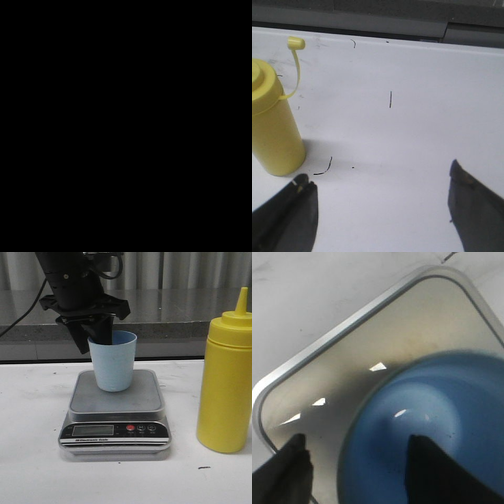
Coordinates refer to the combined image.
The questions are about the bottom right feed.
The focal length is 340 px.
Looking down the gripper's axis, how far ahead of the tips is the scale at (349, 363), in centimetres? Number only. 6.6
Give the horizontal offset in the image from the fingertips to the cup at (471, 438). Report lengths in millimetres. right: 50
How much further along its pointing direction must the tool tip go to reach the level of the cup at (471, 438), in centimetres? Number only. 3.7
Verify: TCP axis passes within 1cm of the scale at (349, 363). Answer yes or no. no
